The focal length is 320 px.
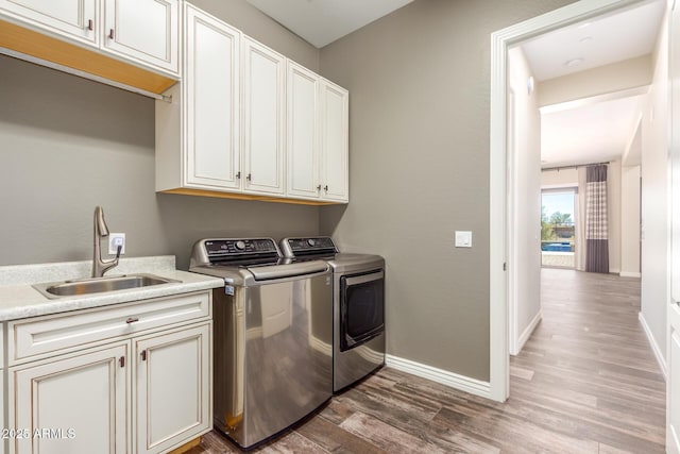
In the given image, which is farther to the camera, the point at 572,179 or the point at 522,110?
the point at 572,179

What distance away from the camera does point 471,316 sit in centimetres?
223

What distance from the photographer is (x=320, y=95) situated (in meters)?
2.63

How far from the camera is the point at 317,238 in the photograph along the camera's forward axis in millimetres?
2881

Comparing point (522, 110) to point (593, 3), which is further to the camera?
point (522, 110)

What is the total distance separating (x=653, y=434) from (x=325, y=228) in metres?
2.62

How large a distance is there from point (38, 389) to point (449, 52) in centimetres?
292

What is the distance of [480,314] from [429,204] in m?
0.86

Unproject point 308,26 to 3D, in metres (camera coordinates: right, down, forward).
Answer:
(-0.28, -1.78, 2.80)

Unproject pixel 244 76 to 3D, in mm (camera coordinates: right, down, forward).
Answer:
(-623, -988, 2076)

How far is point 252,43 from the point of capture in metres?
2.12

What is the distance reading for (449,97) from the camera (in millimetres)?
2334

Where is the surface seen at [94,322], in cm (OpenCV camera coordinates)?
(-98, 38, 127)

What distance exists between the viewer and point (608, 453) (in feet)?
5.37

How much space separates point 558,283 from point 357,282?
20.6ft

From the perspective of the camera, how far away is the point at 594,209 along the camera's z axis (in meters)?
8.12

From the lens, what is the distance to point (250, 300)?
1656mm

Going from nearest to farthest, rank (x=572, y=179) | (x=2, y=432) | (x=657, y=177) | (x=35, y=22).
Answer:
(x=2, y=432) → (x=35, y=22) → (x=657, y=177) → (x=572, y=179)

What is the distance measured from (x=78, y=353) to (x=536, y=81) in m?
4.85

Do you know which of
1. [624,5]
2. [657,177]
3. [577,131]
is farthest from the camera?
[577,131]

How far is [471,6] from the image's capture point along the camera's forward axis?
2229mm

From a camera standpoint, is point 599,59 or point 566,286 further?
point 566,286

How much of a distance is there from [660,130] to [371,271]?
2.89 m
